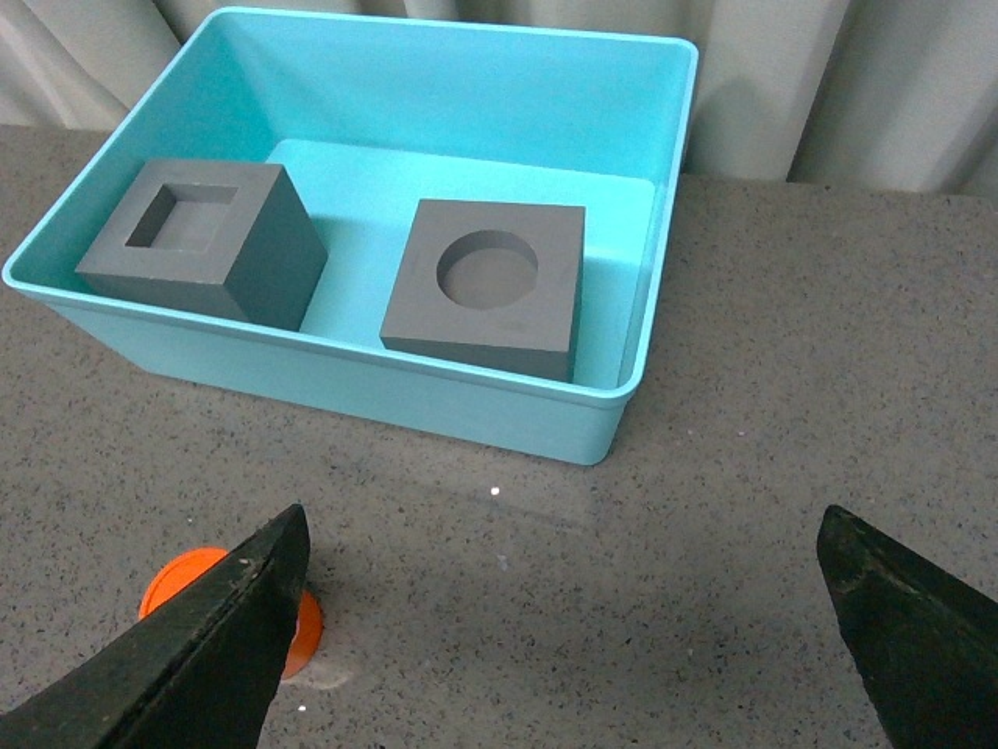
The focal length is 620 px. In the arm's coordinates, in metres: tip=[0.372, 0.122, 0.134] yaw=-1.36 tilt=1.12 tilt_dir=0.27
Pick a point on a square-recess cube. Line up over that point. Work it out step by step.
Square-recess cube: pixel (209, 237)
Going straight down, the gripper lands at: (569, 698)
Gap right in the picture ≈ -0.191 m
Gap up in the picture ≈ 0.226 m
Picture right, in the arm's axes = (cos(yaw), sin(yaw)) = (cos(-1.36), sin(-1.36)) = (0.209, -0.978)
Picture up, in the arm's axes = (-sin(yaw), cos(yaw)) = (0.978, 0.209)
Move = gap right × picture right + gap up × picture up = -0.191 × (0.209, -0.978) + 0.226 × (0.978, 0.209) = (0.181, 0.234) m
Goal = tip + move = (0.372, 0.122) + (0.181, 0.234) = (0.553, 0.356) m
Distance to move = √(0.181² + 0.234²) = 0.296 m
Lined up to begin with (within 0.02 m)? 0.296 ≥ 0.02, so no
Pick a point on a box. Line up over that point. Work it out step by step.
Box: pixel (382, 113)
Going straight down, the gripper lands at: (569, 698)
Gap right in the picture ≈ -0.114 m
Gap up in the picture ≈ 0.372 m
Picture right, in the arm's axes = (cos(yaw), sin(yaw)) = (cos(-1.36), sin(-1.36)) = (0.209, -0.978)
Picture up, in the arm's axes = (-sin(yaw), cos(yaw)) = (0.978, 0.209)
Move = gap right × picture right + gap up × picture up = -0.114 × (0.209, -0.978) + 0.372 × (0.978, 0.209) = (0.340, 0.189) m
Goal = tip + move = (0.372, 0.122) + (0.340, 0.189) = (0.712, 0.311) m
Distance to move = √(0.340² + 0.189²) = 0.389 m
Lined up to begin with (within 0.02 m)? 0.389 ≥ 0.02, so no
